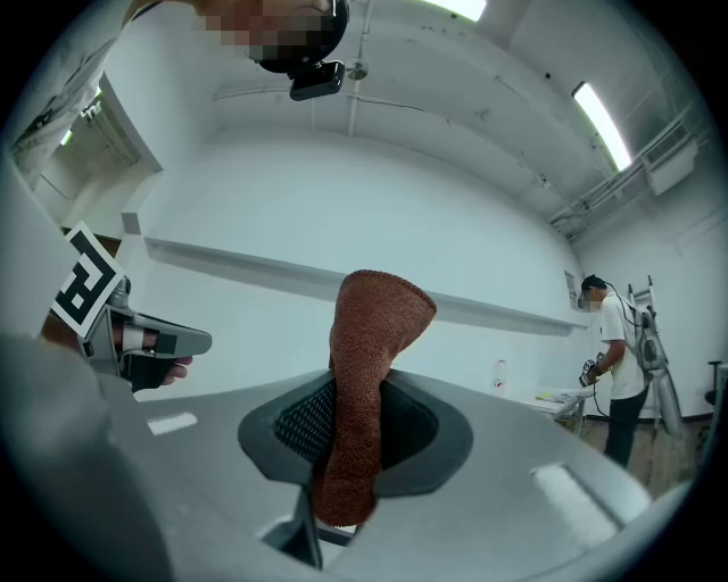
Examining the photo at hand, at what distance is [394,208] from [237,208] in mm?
1186

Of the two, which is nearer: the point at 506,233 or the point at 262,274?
the point at 262,274

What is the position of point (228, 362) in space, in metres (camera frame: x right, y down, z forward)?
(-0.851, 0.464, 0.861)

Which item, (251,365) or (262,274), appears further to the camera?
(262,274)

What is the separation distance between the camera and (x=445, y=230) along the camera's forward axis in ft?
4.090

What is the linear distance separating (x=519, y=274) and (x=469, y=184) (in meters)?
1.055

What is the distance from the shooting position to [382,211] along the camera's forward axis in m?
1.198

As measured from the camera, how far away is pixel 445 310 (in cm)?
118.8

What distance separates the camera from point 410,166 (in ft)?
4.654

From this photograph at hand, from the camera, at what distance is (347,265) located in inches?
40.76

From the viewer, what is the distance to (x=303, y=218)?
108.7 cm

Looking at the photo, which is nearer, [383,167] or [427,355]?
[427,355]

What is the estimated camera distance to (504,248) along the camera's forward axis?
1324 millimetres

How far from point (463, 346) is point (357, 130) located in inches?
87.81

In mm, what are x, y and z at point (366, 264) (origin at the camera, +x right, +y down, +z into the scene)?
(16, -147, 1056)

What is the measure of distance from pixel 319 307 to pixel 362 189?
953 mm

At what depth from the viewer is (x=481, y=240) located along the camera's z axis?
4.232 feet

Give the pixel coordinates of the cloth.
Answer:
(367, 340)
